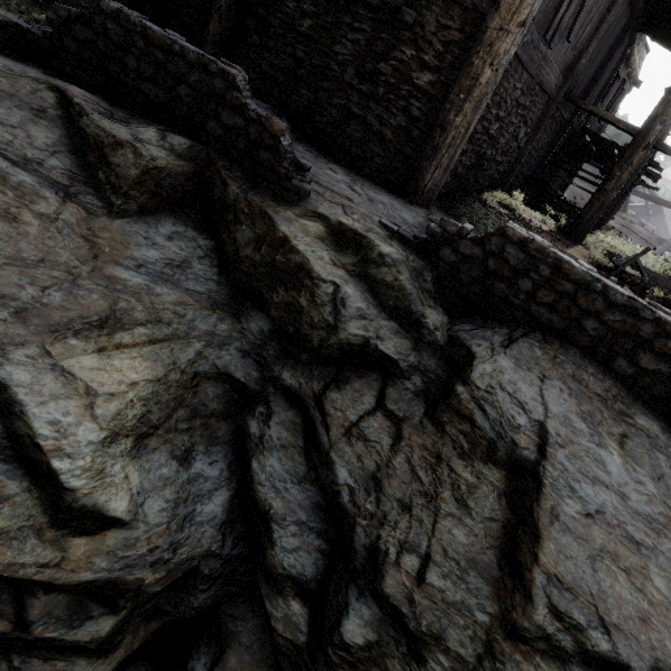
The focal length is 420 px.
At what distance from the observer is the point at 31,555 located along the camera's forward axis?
2.72 meters

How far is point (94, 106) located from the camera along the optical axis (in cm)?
385

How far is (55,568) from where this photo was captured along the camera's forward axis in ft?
9.13

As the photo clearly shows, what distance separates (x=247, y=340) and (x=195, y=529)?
5.81ft

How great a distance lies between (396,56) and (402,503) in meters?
6.17

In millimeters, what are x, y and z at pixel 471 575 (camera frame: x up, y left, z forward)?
(-1842, -1050, 3320)

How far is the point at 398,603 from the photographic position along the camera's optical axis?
10.6ft

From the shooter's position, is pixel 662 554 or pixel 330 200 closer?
pixel 662 554

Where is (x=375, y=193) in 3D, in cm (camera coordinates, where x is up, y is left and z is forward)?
(197, -55, 573)

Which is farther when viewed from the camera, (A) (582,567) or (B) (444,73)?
(B) (444,73)

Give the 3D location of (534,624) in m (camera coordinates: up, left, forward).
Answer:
(-2.00, -1.38, 3.01)

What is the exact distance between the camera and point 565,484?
138 inches

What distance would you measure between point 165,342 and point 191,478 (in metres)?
1.23

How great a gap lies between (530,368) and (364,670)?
9.45ft

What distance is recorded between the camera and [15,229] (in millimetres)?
3063

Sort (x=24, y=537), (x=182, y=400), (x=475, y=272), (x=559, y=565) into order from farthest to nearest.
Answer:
1. (x=475, y=272)
2. (x=182, y=400)
3. (x=559, y=565)
4. (x=24, y=537)

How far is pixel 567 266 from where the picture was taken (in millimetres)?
4061

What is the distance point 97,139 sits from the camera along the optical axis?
12.0ft

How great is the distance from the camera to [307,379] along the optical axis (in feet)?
14.0

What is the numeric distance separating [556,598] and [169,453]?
318 cm

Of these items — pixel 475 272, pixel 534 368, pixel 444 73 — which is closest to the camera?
pixel 534 368

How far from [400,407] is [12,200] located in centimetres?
368

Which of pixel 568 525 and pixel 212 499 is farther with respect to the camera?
pixel 212 499
